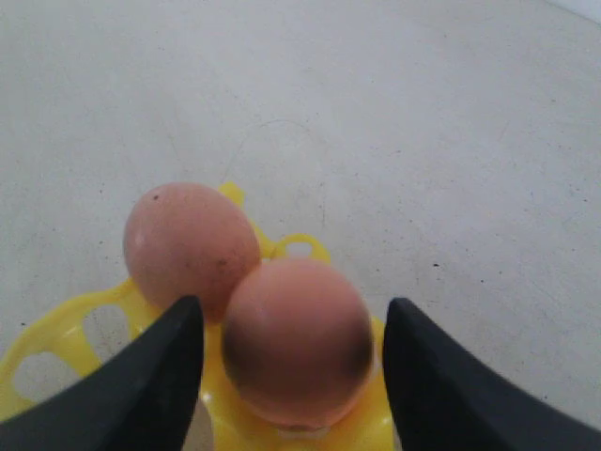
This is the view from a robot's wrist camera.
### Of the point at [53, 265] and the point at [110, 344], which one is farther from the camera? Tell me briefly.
Farther: the point at [53, 265]

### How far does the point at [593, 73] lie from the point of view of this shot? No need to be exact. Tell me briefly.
Estimated at 284 mm.

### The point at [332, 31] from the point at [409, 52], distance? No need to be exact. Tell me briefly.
Estimated: 63 mm.

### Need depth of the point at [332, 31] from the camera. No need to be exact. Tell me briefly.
346 mm, roughly.

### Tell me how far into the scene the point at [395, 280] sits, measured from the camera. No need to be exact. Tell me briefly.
About 196 mm.

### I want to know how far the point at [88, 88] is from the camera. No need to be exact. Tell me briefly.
About 318 mm from the camera.

